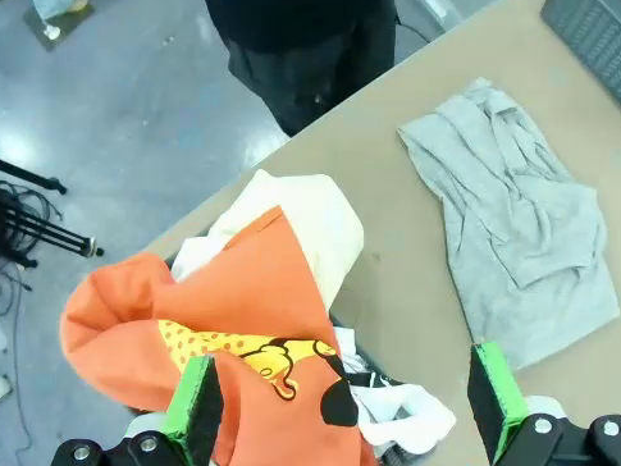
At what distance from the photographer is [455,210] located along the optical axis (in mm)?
543

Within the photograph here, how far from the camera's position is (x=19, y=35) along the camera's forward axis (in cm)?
174.4

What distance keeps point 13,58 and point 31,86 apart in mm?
250

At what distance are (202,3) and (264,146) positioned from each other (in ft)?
2.33

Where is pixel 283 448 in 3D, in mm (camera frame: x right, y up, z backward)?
(-23, -173, -345)

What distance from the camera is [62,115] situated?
162.1 cm

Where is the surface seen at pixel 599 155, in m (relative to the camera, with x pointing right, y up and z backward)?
(0.407, 0.106, -0.557)

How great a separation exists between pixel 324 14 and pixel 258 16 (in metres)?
0.11

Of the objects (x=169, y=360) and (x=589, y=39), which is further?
(x=589, y=39)

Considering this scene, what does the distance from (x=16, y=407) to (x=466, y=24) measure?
1.82 metres

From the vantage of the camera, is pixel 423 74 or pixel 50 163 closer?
pixel 423 74

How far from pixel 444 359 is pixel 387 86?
0.36 m

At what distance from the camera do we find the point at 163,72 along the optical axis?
161.8 cm

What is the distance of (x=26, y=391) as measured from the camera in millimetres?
1405

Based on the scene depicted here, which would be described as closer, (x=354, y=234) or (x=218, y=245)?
(x=218, y=245)

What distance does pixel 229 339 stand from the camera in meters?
0.38

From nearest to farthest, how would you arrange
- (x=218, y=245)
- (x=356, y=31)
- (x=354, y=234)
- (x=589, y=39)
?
(x=218, y=245), (x=354, y=234), (x=589, y=39), (x=356, y=31)

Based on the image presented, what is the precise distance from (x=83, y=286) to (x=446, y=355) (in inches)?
16.11

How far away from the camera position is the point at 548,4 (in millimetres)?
569

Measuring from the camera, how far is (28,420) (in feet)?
4.53

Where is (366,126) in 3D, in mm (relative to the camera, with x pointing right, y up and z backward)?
(73, 139, -588)

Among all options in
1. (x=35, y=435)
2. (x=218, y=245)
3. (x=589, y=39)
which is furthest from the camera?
(x=35, y=435)

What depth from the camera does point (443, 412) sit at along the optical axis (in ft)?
1.25
